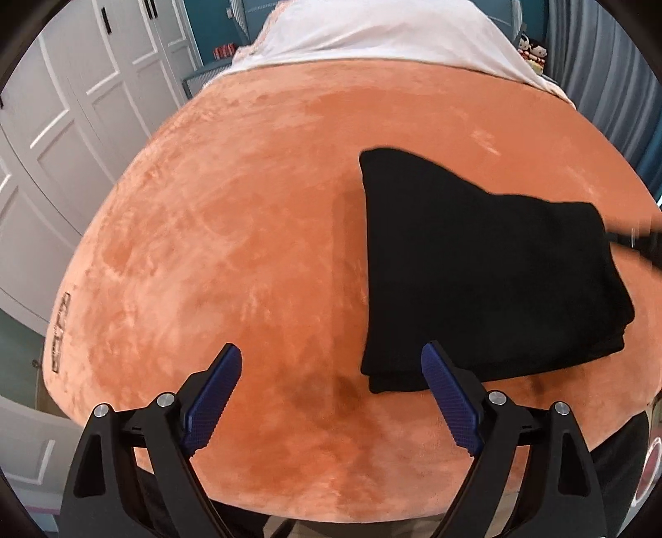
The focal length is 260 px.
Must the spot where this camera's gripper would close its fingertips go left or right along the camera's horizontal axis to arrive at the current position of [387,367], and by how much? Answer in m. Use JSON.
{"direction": "right", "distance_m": 0.040}

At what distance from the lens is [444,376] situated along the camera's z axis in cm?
8.8

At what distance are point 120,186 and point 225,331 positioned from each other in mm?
466

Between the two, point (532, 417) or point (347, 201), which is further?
point (347, 201)

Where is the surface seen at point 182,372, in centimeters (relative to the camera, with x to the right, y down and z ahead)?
(-13.5, 8.4, 19.5)

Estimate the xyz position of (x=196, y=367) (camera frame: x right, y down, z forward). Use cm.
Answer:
(-12.0, 7.8, 19.8)

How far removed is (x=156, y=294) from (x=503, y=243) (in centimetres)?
36.5

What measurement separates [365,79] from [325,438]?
0.769 meters

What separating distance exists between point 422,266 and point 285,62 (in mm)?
1023

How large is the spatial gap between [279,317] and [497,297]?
0.188 meters

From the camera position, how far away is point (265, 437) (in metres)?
0.169

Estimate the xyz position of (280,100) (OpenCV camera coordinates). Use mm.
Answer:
(-120, -419, 491)

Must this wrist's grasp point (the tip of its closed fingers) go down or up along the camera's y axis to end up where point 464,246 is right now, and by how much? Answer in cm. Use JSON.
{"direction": "up", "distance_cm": 6.4}

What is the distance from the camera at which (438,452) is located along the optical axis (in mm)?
151

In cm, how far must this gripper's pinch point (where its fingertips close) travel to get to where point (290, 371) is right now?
8.2

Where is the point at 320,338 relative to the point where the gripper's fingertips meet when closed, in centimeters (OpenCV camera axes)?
(-0.9, 1.4, 7.7)

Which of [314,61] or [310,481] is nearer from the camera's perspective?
[310,481]

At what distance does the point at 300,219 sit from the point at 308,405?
0.629 ft

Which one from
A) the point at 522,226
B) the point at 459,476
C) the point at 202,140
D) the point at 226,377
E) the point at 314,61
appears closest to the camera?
the point at 226,377

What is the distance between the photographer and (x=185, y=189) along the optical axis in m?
0.340

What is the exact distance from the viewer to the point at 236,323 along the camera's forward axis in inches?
8.63

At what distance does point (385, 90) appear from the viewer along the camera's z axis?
48.7 centimetres

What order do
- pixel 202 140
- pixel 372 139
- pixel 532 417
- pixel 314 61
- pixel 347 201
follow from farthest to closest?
pixel 314 61 > pixel 202 140 > pixel 372 139 > pixel 347 201 > pixel 532 417

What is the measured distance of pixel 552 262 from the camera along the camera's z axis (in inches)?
7.31

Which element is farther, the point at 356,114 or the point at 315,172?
the point at 356,114

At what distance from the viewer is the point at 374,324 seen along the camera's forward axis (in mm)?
191

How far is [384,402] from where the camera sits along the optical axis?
0.580ft
